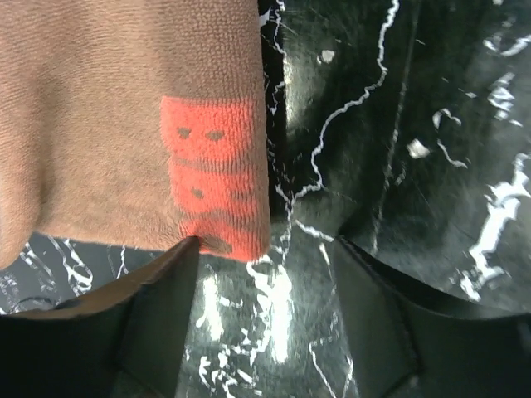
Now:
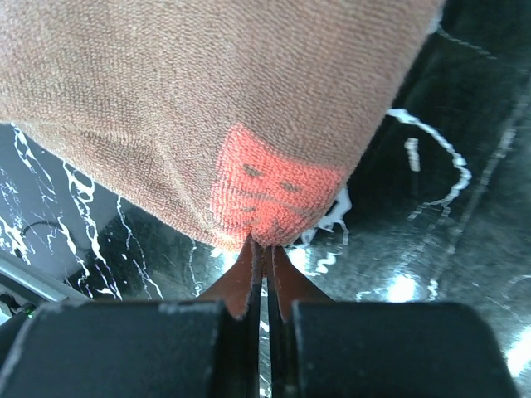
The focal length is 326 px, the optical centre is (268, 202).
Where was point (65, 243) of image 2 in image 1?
hidden
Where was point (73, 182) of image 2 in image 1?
[72, 275]
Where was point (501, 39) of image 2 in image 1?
[357, 193]
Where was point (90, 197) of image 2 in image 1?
[88, 286]
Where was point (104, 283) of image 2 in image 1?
hidden
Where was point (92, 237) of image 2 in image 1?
hidden
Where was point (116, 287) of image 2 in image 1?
hidden
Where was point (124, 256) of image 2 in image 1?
hidden
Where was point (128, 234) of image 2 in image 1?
hidden
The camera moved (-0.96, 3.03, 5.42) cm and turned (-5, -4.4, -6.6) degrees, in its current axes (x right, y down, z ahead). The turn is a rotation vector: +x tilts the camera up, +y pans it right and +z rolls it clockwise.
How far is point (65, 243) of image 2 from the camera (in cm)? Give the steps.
In image 1: hidden, so can't triangulate
Depth by eye ~ 26.0 cm
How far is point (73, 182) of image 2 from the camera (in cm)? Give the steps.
In image 1: (72, 275)
Lens distortion: small
Without the rotation = (72, 275) rotated by (5, 4.4, 6.6) degrees = (102, 223)
Disparity in y = 223 - 182 = 41 px
Pixels from centre = 223 - 202 = 21 px
Depth = (focal length * move down - pixels from centre * move ahead) / disparity = (326 * 3.03 - 21 * 5.42) / 41 = (987.78 - 113.82) / 41 = 873.96 / 41 = 21.3 cm
